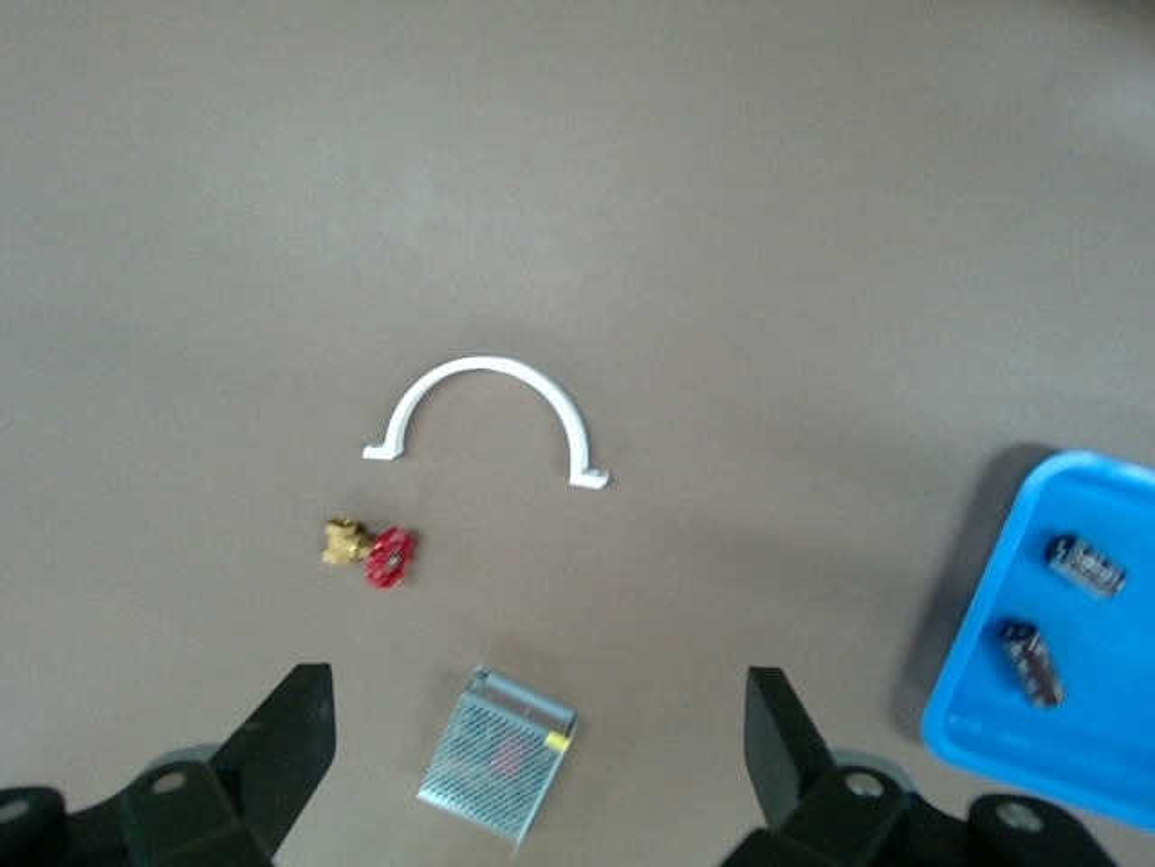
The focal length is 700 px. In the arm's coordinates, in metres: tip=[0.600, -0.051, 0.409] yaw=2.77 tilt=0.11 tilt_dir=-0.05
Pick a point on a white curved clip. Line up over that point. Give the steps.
White curved clip: pixel (583, 477)
Where the gripper would land: (625, 454)
Gap right in the picture ≈ -0.032 m
Gap up in the picture ≈ -0.015 m
Picture right, in the arm's axes = (cos(yaw), sin(yaw)) = (cos(2.77), sin(2.77)) = (-0.932, 0.363)
Picture up, in the arm's axes = (-sin(yaw), cos(yaw)) = (-0.363, -0.932)
Move = gap right × picture right + gap up × picture up = -0.032 × (-0.932, 0.363) + (-0.015) × (-0.363, -0.932) = (0.035, 0.002) m
Goal = tip + move = (0.600, -0.051) + (0.035, 0.002) = (0.635, -0.049) m
Length of the move = √(0.035² + 0.002²) = 0.035 m
Lined up to begin with (within 0.02 m)? 0.035 ≥ 0.02, so no
